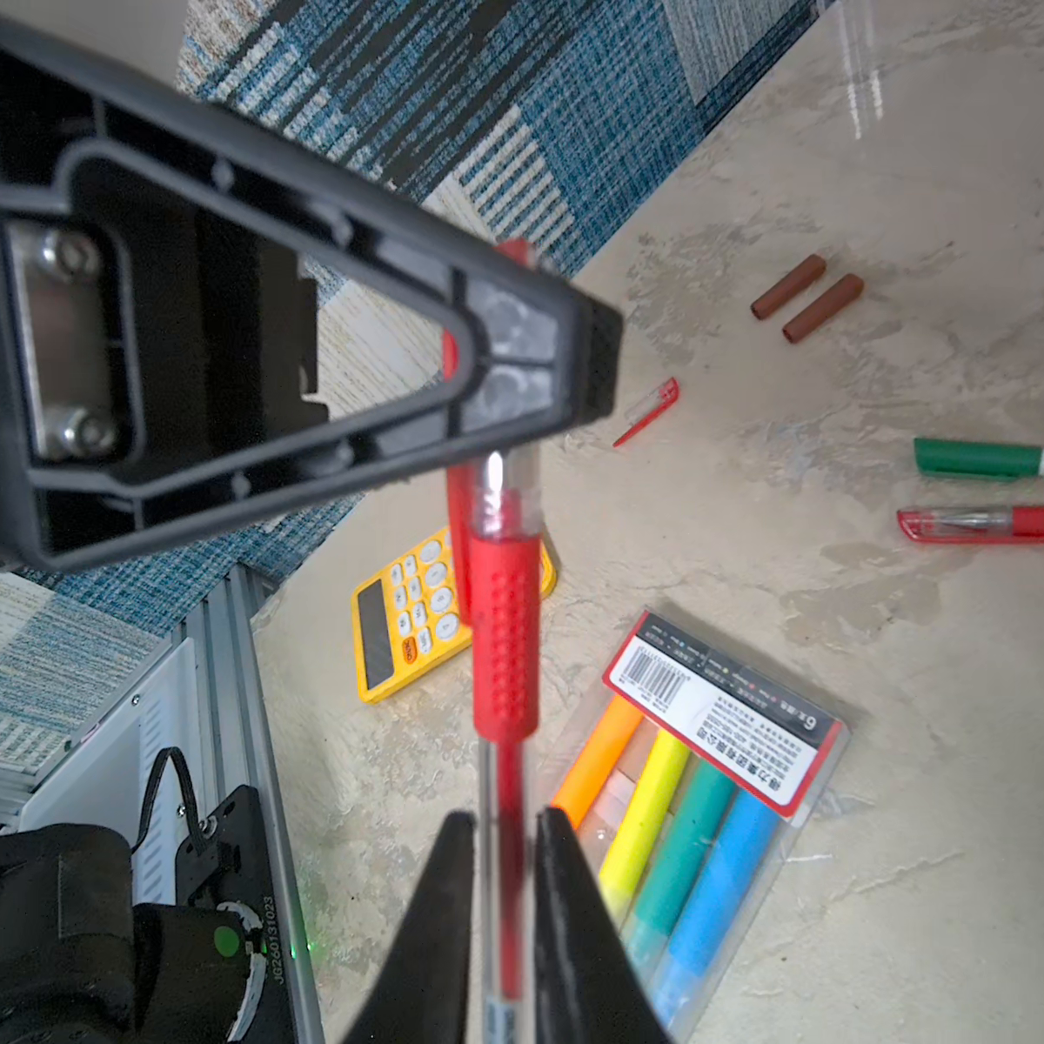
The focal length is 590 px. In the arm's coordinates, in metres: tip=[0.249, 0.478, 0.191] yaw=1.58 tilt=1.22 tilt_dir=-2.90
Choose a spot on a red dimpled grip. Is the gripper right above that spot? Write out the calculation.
Red dimpled grip: pixel (504, 633)
Spot straight below the gripper: (498, 850)
Gap right in the image: about 0.014 m
Gap up in the image: about 0.023 m
Image right, in the arm's axes = (cos(yaw), sin(yaw)) = (cos(1.58), sin(1.58)) = (-0.009, 1.000)
Image up, in the arm's axes = (-sin(yaw), cos(yaw)) = (-1.000, -0.009)
Move = gap right * image right + gap up * image up = 0.014 * (-0.009, 1.000) + 0.023 * (-1.000, -0.009) = (-0.023, 0.014) m
Goal = tip + move = (0.249, 0.478) + (-0.023, 0.014) = (0.226, 0.492) m
Length of the move = sqrt((-0.023)^2 + 0.014^2) = 0.027 m
Lined up (within 0.02 m)? 0.027 >= 0.02, so no
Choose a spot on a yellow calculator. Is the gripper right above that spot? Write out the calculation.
Yellow calculator: pixel (393, 633)
Spot straight below the gripper: (498, 850)
Gap right in the image: about -0.177 m
Gap up in the image: about 0.160 m
Image right, in the arm's axes = (cos(yaw), sin(yaw)) = (cos(1.58), sin(1.58)) = (-0.009, 1.000)
Image up, in the arm's axes = (-sin(yaw), cos(yaw)) = (-1.000, -0.009)
Move = gap right * image right + gap up * image up = -0.177 * (-0.009, 1.000) + 0.160 * (-1.000, -0.009) = (-0.158, -0.178) m
Goal = tip + move = (0.249, 0.478) + (-0.158, -0.178) = (0.091, 0.300) m
Length of the move = sqrt((-0.158)^2 + (-0.178)^2) = 0.238 m
Lined up (within 0.02 m)? 0.238 >= 0.02, so no
